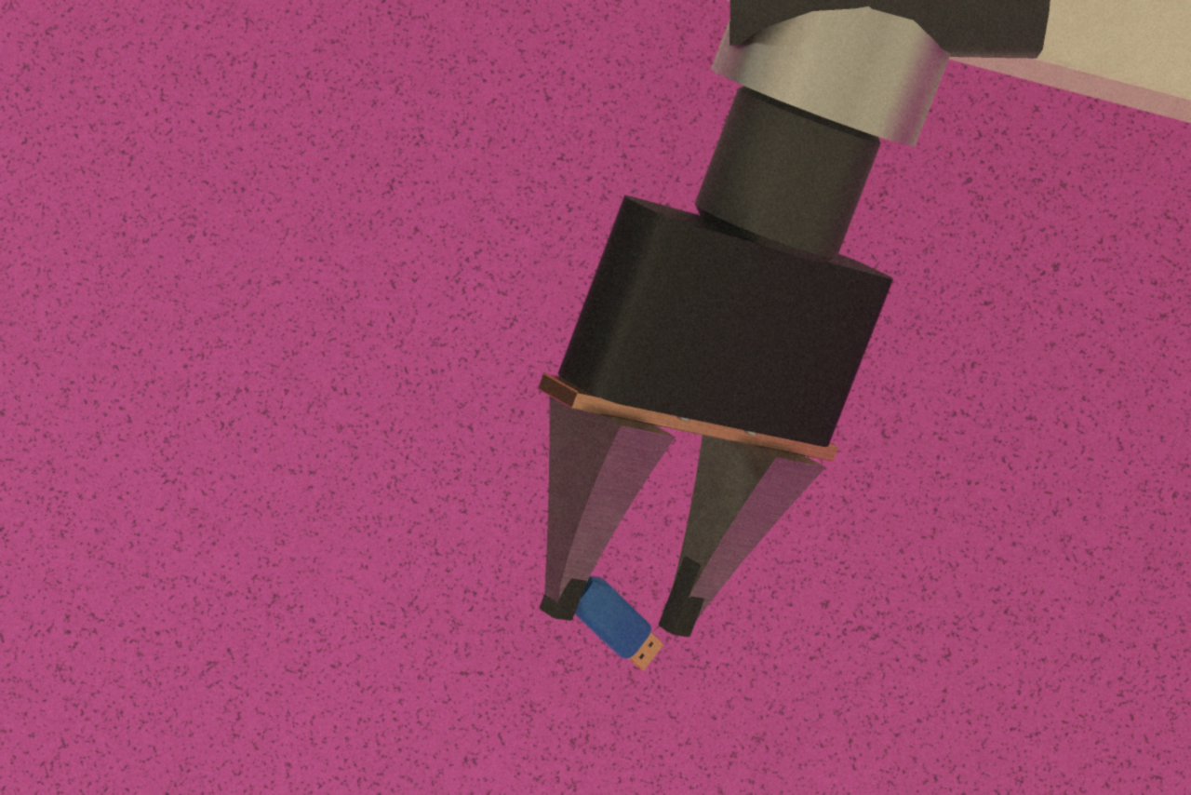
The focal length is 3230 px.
> Which is the more distant of point 738,312 and point 702,160? Tell me briefly.
That would be point 702,160.
> Taking depth into account, what's the distance between the plug at 617,623 and point 735,70? Roughly is fine. Tell me briefly.
roughly 0.20 m
> In terms of distance to the camera, which is greater: point 662,697 or the plug at 617,623? Tell me briefly.
Point 662,697, I'd say.
> Point 772,213 to point 662,697, how far? Roughly is fine. Tell me briefly.
My estimate is 1.08 m.
